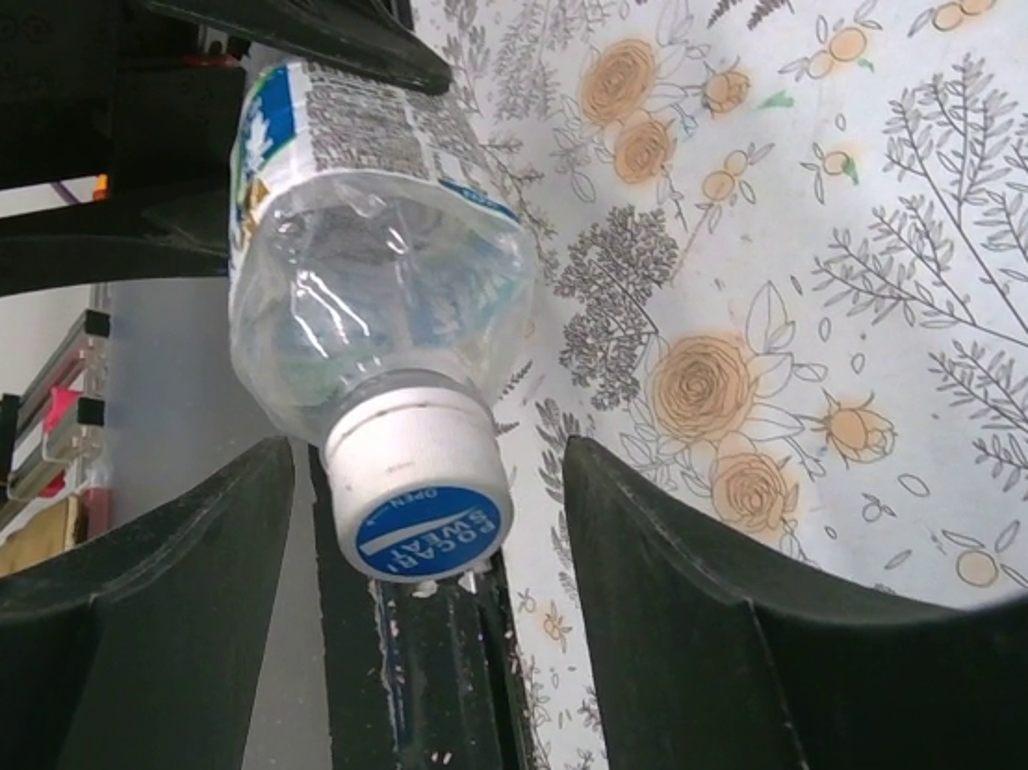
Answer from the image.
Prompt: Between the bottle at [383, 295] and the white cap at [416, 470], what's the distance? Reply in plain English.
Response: Straight-line distance, the bottle at [383, 295] to the white cap at [416, 470]: 39 millimeters.

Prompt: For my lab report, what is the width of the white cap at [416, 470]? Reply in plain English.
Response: The white cap at [416, 470] measures 28 millimeters across.

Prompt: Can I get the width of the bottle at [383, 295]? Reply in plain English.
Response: The bottle at [383, 295] is approximately 61 millimeters in width.

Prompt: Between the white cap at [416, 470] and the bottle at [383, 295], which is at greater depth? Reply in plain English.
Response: Of the white cap at [416, 470] and the bottle at [383, 295], the one farther from the camera is the bottle.

